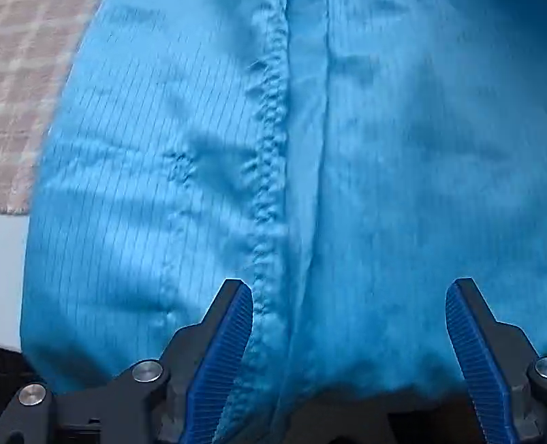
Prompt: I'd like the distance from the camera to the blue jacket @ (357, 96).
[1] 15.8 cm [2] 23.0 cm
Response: 2

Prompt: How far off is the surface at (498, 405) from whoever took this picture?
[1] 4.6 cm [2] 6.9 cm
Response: 2

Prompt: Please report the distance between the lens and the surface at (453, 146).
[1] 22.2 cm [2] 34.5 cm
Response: 1

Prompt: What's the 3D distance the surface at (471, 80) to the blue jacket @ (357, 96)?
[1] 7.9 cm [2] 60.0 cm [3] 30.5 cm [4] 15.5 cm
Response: 1

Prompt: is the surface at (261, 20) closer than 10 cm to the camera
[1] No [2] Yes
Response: 1

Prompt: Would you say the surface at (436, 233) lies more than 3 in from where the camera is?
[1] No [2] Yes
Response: 2

